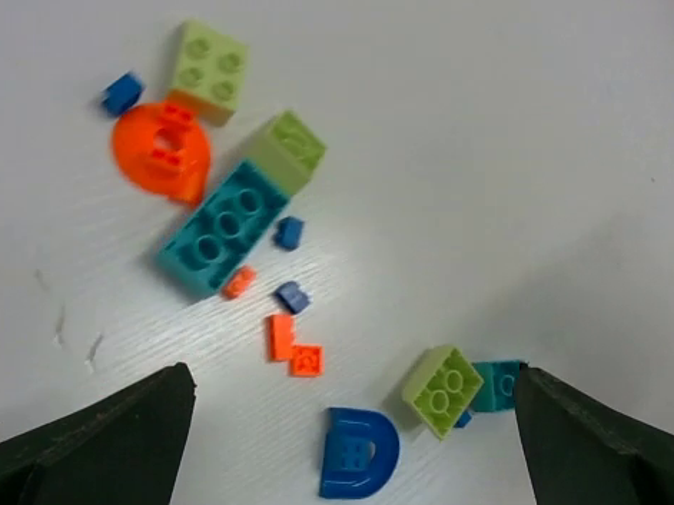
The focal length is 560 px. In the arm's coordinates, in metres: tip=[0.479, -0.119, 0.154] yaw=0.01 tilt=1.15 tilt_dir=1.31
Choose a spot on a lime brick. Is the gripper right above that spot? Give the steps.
Lime brick: at (288, 149)
Spot straight below the gripper: (205, 402)
Offset right in the image ≈ 0.029 m
Offset up in the image ≈ 0.130 m
Image right, in the arm's axes = (cos(yaw), sin(yaw)) = (cos(0.01), sin(0.01)) = (1.000, 0.010)
Image up, in the arm's axes = (-sin(yaw), cos(yaw)) = (-0.010, 1.000)
Move = offset right · image right + offset up · image up = 0.029 · (1.000, 0.010) + 0.130 · (-0.010, 1.000) = (0.028, 0.130) m
Goal = tip + move = (0.479, -0.119) + (0.028, 0.130) = (0.507, 0.011) m
Distance to move = √(0.028² + 0.130²) = 0.133 m
Lined up (within 0.02 m)? 0.133 ≥ 0.02, so no
